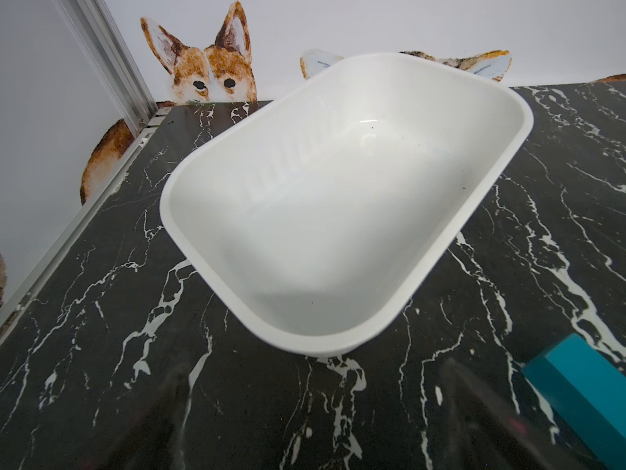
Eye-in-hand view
[request] Relative to the teal block at pixel 600,407, is the gripper on the right or the left in this photo?
[reply] left
[request] Okay, so there's the white tub at pixel 316,227. Is the teal block at pixel 600,407 closer to the camera than that, or farther?
[reply] closer
[request] If you use the white tub at pixel 316,227 as a reference, is the teal block at pixel 600,407 on the left or the right in the photo?
[reply] right
[request] On screen, must the white tub at pixel 316,227 move down or up to reach the teal block at pixel 600,407?
[reply] down
